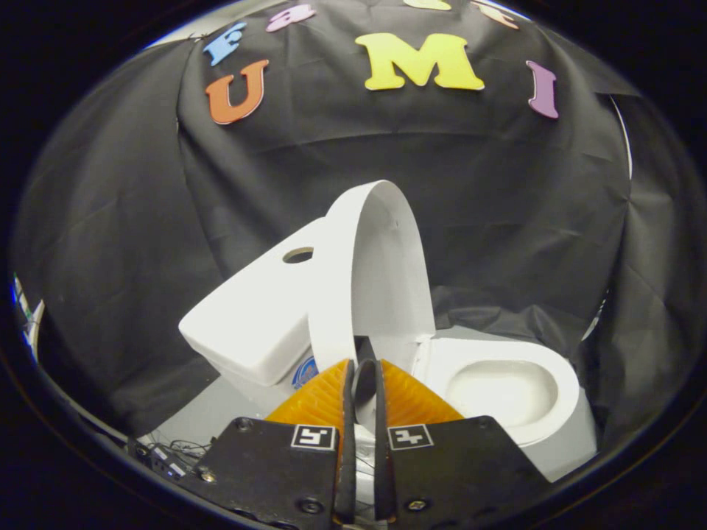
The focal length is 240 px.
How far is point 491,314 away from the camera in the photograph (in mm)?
549

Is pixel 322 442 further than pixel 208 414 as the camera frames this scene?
No

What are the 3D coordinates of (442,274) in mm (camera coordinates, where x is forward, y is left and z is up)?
(571, -223, -28)

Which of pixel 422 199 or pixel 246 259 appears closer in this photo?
pixel 422 199

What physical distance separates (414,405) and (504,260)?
552mm

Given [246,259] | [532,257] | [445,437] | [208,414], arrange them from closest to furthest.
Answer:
[445,437] → [208,414] → [532,257] → [246,259]

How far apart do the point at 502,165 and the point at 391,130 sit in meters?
0.256

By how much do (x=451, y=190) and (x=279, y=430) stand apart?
529mm

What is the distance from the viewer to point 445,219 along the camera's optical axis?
49.8 cm

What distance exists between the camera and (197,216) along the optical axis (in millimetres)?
611

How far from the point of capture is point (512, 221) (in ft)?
1.484

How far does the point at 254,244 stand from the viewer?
2.115 feet

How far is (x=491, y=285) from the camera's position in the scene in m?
0.549

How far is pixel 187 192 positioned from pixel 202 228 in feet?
0.478

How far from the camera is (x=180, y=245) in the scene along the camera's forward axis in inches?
22.20

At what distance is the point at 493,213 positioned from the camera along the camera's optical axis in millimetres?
460

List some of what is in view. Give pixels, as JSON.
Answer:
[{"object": "seat", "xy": [555, 386]}, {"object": "open bowl", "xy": [501, 390]}, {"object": "white tank", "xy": [250, 324]}, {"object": "white toilet lid", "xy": [379, 280]}]

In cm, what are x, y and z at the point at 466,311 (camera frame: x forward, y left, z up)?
(56.5, -29.7, -14.2)
